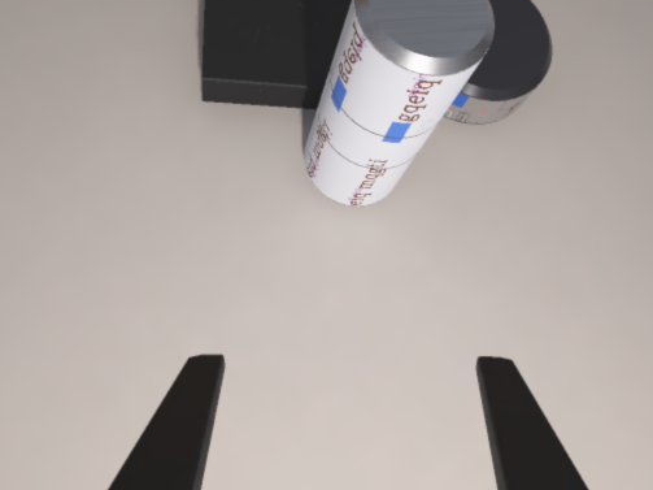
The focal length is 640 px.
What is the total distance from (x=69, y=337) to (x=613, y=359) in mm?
277

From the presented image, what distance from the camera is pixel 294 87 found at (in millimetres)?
337

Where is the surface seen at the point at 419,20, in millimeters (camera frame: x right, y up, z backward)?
(33, 79, -225)

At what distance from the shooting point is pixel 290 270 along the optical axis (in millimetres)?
328

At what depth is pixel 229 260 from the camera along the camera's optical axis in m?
0.324

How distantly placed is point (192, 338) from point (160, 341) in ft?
0.049

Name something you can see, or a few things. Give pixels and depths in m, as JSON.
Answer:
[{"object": "can", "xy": [506, 57], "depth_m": 0.351}, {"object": "box", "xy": [277, 11], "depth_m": 0.348}]

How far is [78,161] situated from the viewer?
0.327m

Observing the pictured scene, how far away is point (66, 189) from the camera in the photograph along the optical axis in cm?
32.1

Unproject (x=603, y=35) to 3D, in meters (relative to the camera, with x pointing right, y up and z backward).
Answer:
(0.181, 0.137, -0.415)

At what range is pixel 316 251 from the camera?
334 millimetres

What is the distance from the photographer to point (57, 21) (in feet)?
1.144

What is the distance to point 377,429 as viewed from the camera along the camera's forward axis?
0.311m
